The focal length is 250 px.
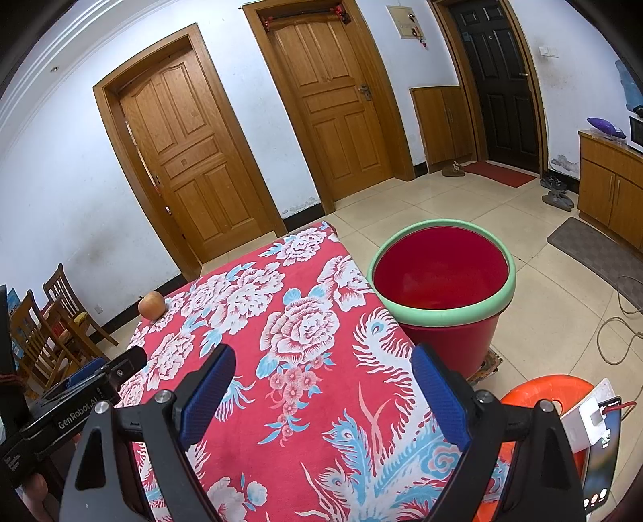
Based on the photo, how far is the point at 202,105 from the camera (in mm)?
1454

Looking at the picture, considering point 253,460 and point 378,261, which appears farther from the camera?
point 378,261

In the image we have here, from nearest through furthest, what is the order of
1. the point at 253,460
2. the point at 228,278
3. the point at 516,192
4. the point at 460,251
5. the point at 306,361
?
the point at 253,460 < the point at 306,361 < the point at 460,251 < the point at 228,278 < the point at 516,192

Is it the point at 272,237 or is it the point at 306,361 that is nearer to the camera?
the point at 306,361

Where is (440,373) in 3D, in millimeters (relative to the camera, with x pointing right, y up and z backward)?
(47, -38, -85)

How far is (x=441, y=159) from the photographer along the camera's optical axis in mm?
2102

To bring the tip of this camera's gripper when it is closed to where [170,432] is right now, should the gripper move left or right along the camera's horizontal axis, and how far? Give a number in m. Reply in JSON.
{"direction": "left", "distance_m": 0.047}

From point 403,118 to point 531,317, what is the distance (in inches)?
77.41

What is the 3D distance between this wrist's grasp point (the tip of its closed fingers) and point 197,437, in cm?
8.1

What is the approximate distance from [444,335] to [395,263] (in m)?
0.190

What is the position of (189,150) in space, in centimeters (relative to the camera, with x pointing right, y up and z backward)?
(-111.2, 107.4, -163.5)

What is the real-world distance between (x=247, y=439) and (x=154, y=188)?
2.187m

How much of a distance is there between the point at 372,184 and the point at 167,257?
79.99 inches

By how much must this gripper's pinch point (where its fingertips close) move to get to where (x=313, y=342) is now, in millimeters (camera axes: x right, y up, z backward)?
(-12, -41, -165)

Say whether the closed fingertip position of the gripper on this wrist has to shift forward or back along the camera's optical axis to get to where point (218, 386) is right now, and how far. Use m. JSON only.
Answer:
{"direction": "back", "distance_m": 0.038}

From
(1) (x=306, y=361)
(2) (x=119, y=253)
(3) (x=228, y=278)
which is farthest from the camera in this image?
(2) (x=119, y=253)

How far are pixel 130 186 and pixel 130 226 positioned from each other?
1.080 feet

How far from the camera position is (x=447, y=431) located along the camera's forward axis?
0.069 m

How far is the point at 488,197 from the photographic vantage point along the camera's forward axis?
1472mm

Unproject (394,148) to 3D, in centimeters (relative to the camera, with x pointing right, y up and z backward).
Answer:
(69.0, 125.1, -205.4)

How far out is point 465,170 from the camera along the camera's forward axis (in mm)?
1976

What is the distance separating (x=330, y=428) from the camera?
0.199 metres

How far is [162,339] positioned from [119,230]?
1.820 m

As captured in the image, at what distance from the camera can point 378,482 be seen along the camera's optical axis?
14.5 centimetres

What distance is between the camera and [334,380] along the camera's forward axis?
0.242 meters

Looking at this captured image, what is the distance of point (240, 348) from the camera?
32.7 cm

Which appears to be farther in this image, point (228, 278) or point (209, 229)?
point (209, 229)
